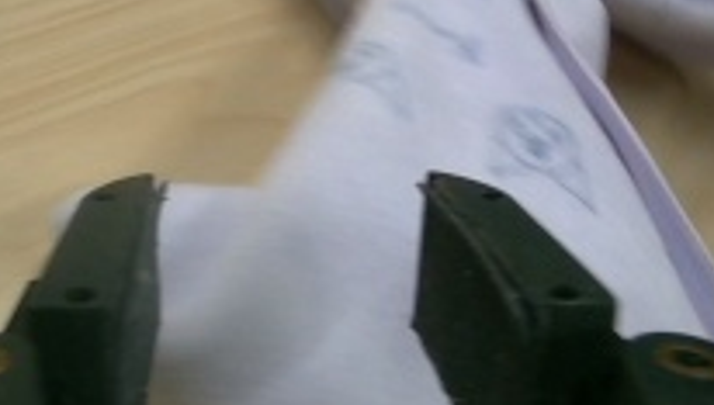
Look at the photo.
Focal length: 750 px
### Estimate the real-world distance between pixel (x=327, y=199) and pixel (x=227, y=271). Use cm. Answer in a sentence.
Going straight from pixel (x=327, y=199) to pixel (x=227, y=271) covers 2.5cm.

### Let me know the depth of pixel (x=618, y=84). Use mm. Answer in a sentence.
From the lens, pixel (x=618, y=84) is about 321mm away.

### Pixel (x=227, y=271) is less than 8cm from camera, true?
nope

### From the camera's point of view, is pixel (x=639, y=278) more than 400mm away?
nope

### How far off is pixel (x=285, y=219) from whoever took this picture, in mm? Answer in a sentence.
The distance between the lens and pixel (x=285, y=219) is 117mm.

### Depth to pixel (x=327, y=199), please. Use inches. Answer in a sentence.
Looking through the camera, pixel (x=327, y=199) is about 4.9in away.

